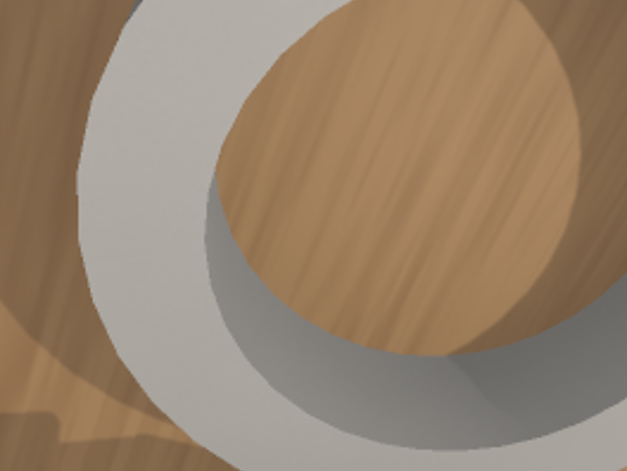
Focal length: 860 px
depth of point [300, 58]: 124 mm
depth of point [533, 246]: 142 mm
point [533, 246]–point [511, 141] distance: 20 mm
distance from point [583, 103] to point [300, 58]: 44 mm
point [421, 243] depth value: 141 mm
